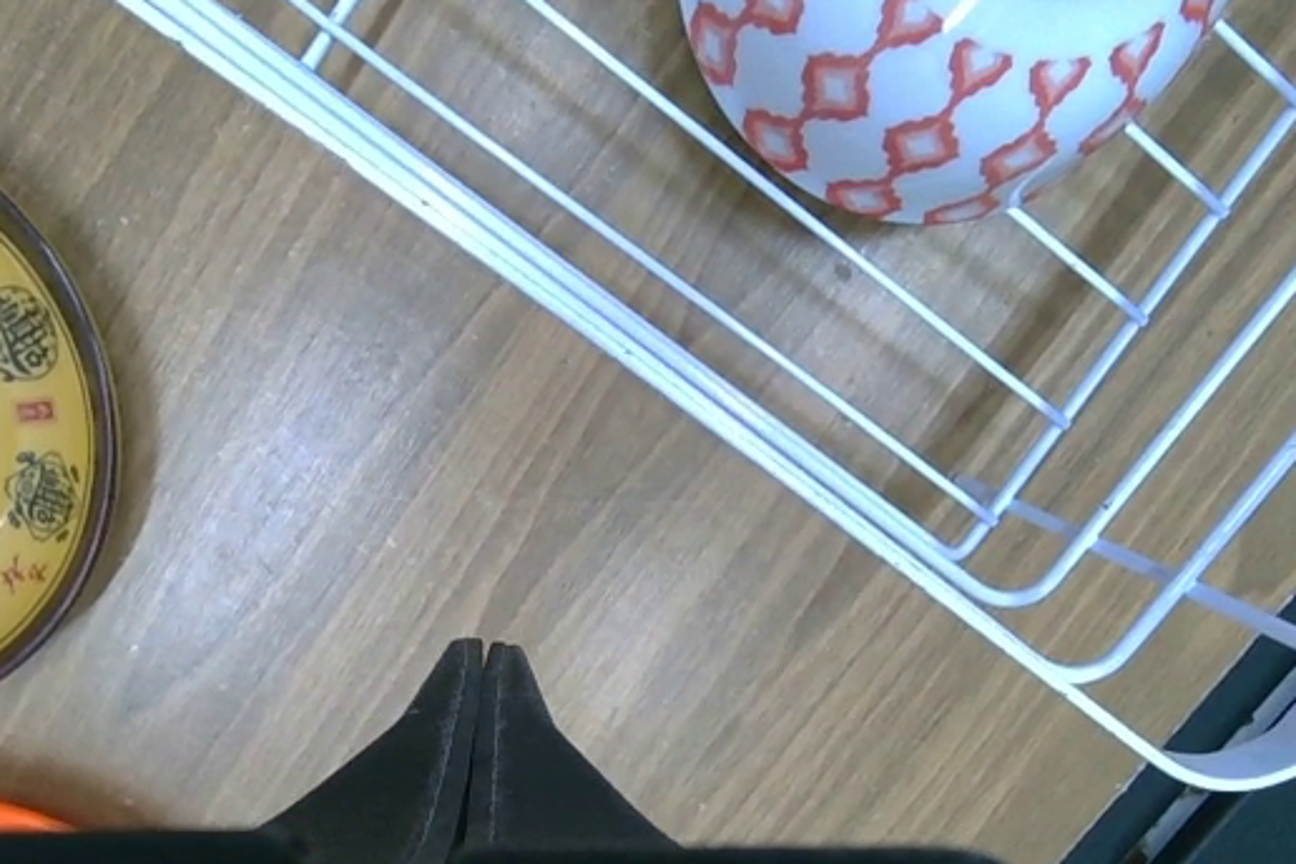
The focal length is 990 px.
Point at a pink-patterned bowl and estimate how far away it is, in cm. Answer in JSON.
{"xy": [920, 76], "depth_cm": 18.1}
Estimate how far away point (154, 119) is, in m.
0.23
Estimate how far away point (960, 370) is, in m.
0.26
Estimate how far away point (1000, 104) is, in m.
0.18
